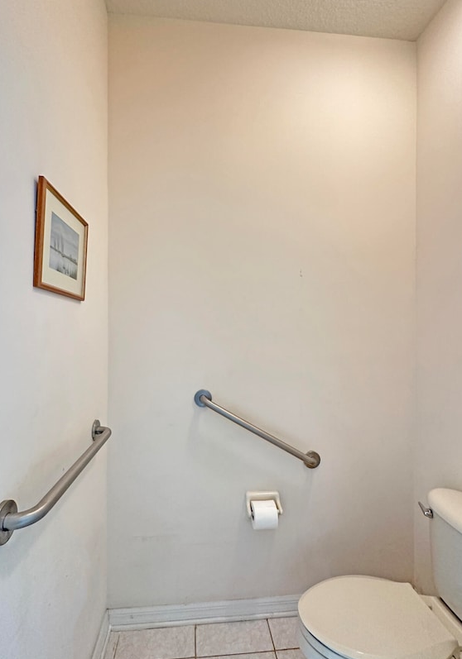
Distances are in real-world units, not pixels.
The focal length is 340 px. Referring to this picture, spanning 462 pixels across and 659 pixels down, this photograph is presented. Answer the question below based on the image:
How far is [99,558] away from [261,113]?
6.37 feet

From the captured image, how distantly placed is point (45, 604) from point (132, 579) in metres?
0.70

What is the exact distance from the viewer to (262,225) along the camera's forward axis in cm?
146

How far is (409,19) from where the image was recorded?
4.65 ft

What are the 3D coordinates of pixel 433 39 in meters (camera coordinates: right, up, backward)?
(0.85, 1.21, -1.41)

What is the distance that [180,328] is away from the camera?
1435 millimetres

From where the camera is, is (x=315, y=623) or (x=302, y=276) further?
(x=302, y=276)

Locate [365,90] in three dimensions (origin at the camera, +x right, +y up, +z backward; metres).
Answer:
(0.60, 1.06, -1.50)

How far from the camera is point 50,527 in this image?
0.88 metres

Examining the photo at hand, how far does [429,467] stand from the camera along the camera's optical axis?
1.43 meters

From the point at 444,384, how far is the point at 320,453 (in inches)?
23.0

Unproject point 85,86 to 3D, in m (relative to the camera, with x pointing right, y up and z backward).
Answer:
(-0.48, 0.81, -1.13)

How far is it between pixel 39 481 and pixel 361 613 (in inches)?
40.1

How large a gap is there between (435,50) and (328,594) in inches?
83.6

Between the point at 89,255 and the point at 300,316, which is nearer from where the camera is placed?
the point at 89,255

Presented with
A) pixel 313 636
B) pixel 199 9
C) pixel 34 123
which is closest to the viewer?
pixel 34 123

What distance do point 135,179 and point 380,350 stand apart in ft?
4.25

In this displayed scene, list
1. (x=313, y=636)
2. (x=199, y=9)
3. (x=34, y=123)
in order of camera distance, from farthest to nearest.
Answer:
(x=199, y=9), (x=313, y=636), (x=34, y=123)

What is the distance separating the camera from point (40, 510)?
659 millimetres

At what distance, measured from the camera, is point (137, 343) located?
4.66 ft

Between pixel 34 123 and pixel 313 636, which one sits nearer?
pixel 34 123

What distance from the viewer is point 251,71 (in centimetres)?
145

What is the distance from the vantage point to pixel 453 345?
132 cm
